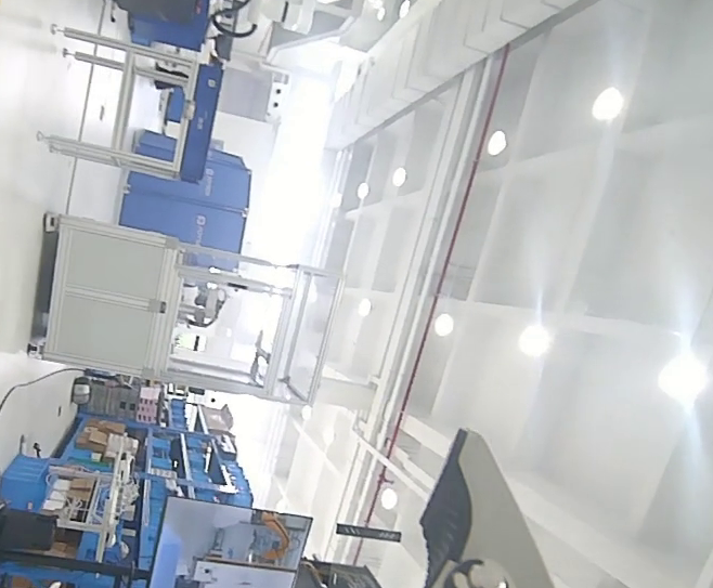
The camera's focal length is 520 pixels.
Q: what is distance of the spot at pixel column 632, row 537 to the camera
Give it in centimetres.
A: Roughly 421.0 cm.
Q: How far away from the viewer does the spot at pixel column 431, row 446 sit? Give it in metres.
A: I'd estimate 6.380 m.
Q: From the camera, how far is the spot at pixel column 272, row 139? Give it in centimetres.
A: 864.8 cm, roughly.
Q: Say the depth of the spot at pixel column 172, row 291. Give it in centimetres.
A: About 323.2 cm from the camera.
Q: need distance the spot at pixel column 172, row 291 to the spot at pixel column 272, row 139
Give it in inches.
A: Straight line: 232.6 in.
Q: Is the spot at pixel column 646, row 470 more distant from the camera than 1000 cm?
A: No.
